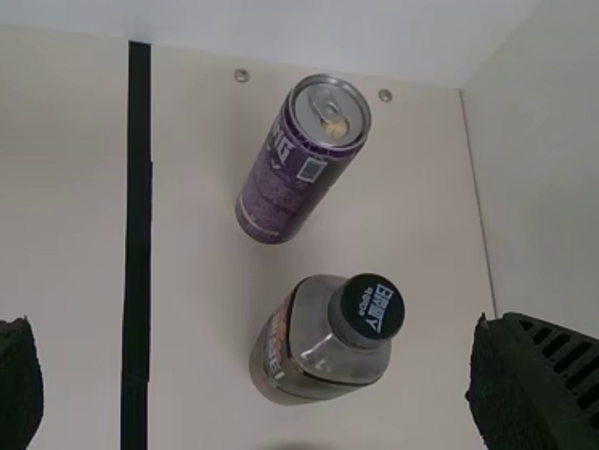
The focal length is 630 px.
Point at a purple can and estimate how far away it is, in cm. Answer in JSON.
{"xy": [320, 129], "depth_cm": 38.7}
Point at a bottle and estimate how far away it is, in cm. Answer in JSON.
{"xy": [323, 343], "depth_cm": 36.0}
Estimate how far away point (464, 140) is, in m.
0.62
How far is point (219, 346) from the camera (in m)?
0.48
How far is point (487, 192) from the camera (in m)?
0.59
